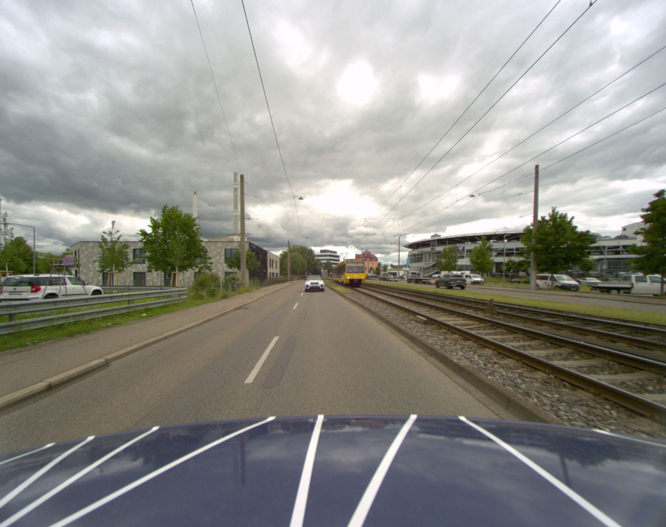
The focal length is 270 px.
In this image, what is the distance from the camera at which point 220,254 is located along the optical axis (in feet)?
146

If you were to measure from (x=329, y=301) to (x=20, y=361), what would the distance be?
45.1 ft

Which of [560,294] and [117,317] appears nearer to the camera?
[117,317]

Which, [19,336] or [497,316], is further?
[497,316]

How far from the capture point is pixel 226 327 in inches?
358

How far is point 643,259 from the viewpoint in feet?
61.9

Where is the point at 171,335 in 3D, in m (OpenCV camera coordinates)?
(-4.68, 2.07, 7.62)

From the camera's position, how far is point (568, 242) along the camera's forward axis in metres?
27.1

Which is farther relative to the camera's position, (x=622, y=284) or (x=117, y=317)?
(x=622, y=284)

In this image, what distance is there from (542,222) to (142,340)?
3605cm

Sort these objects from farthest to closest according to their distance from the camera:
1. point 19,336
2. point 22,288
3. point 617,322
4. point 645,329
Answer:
1. point 22,288
2. point 617,322
3. point 645,329
4. point 19,336

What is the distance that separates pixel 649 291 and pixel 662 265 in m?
8.85

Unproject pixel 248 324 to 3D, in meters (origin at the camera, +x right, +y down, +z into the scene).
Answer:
(-3.09, 2.21, 9.66)

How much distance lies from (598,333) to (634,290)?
2491 centimetres

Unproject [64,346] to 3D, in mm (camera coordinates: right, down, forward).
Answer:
(-6332, 1951, 6071)

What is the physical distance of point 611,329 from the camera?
7.93 m

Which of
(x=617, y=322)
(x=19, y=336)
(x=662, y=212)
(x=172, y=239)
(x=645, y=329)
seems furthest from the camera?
(x=172, y=239)

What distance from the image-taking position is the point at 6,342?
583cm

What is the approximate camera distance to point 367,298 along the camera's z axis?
19431 mm

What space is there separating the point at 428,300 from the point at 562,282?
76.7ft

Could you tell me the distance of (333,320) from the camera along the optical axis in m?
10.3

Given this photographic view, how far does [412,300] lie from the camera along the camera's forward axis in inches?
695

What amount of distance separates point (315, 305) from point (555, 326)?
10.1 m
